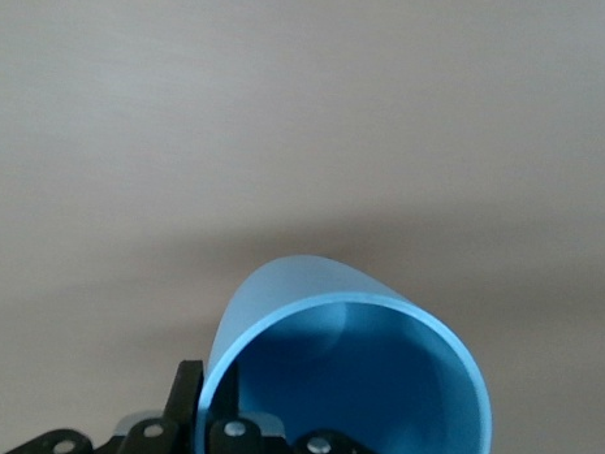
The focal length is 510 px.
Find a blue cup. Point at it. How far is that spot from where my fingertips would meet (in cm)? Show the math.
Where the fingertips would meet: at (206, 391), depth ≈ 16.4 cm
Blue cup: at (333, 351), depth ≈ 23.7 cm
Ahead = object depth - fingertip depth = 23.7 - 16.4 = 7.3 cm
Right of the fingertips ≈ 5.5 cm
Down from the fingertips ≈ 0.9 cm
Total distance = √(ahead² + right² + down²) = √(7.3² + 5.5² + 0.9²) = 9.2 cm
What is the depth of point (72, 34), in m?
0.315
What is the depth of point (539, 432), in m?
0.356
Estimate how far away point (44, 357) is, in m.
0.343
